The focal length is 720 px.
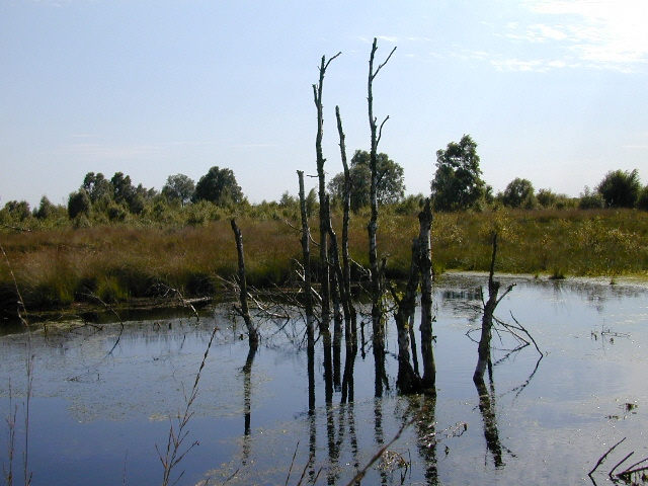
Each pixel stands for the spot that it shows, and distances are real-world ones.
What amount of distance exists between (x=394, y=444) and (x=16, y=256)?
46.2ft

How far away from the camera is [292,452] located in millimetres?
6195

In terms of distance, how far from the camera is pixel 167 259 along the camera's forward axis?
1677cm

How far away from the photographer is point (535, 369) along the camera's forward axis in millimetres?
9062

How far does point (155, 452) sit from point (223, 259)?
1053 cm

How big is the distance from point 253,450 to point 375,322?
11.5 feet

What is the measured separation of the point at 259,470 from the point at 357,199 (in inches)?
1200

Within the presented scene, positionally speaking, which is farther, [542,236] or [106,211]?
[106,211]

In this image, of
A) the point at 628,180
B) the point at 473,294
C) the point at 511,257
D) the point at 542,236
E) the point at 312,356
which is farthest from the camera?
the point at 628,180

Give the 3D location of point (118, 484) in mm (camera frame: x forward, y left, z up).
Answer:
(5762, 1644, -1936)

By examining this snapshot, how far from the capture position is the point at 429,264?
7.41m

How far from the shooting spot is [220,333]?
12.0 metres

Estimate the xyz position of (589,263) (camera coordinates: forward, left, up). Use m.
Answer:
(19.89, -7.35, -0.57)

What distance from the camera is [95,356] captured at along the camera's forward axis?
1035 centimetres

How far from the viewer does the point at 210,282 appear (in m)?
15.7

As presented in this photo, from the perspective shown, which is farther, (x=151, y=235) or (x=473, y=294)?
(x=151, y=235)

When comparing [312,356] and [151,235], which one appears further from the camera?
[151,235]

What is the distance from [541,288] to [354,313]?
8142 mm

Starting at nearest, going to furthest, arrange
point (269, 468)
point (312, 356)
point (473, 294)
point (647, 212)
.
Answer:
1. point (269, 468)
2. point (312, 356)
3. point (473, 294)
4. point (647, 212)

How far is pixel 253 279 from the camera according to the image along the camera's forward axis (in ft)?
54.0

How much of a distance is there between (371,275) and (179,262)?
291 inches

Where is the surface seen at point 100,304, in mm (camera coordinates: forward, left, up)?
(15031, 4669, -1281)

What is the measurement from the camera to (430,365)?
776 cm
